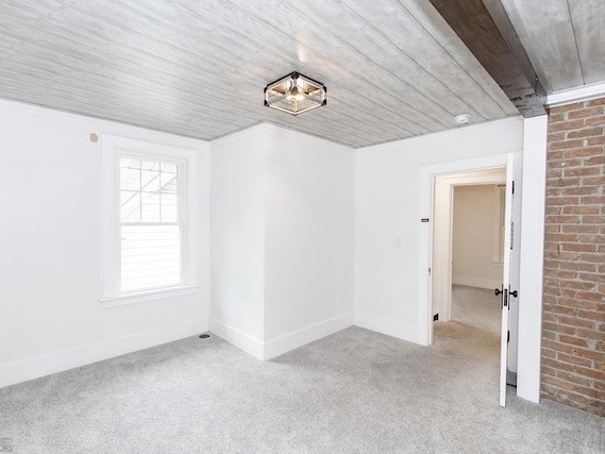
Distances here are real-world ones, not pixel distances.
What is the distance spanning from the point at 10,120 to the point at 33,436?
2.50 metres

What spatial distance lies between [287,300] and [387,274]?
1.38 meters

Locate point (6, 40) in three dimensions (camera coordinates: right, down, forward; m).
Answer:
(-1.66, -1.04, 1.74)

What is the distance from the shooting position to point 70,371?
2965 mm

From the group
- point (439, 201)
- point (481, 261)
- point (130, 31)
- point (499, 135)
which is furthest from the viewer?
point (481, 261)

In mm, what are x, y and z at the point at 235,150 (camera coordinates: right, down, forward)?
(-768, -873, 3649)

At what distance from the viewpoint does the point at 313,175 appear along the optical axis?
3852mm

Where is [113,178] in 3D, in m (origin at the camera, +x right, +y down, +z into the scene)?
(-1.98, -0.51, 3.30)

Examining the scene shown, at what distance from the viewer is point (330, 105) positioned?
2.79 meters

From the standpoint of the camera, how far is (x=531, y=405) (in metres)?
2.61

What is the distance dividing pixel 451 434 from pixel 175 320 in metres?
3.01

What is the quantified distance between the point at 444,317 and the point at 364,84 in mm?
3786

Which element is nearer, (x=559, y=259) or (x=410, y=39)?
(x=410, y=39)

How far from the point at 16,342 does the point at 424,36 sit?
12.8 ft

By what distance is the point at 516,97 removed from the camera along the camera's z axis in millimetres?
2244

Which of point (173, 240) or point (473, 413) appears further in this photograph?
point (173, 240)

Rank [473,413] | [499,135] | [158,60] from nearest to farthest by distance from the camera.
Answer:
1. [158,60]
2. [473,413]
3. [499,135]

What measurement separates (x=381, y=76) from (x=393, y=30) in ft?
1.75

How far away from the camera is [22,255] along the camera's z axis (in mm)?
2772

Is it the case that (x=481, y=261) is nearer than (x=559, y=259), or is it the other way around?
(x=559, y=259)

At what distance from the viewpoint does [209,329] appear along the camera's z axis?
13.4 ft

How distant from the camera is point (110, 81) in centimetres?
228

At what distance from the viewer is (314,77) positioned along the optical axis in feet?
7.30
